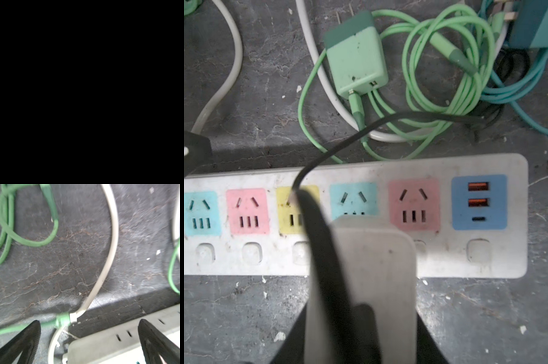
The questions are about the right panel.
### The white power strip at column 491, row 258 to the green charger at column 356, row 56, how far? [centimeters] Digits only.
17

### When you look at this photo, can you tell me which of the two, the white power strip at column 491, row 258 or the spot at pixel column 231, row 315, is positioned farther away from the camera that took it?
spot at pixel column 231, row 315

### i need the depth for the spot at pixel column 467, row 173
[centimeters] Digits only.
14

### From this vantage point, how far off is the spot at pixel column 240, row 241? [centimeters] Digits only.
16

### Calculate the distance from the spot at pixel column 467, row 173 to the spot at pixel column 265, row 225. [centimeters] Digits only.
15

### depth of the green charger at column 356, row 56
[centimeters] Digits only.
15

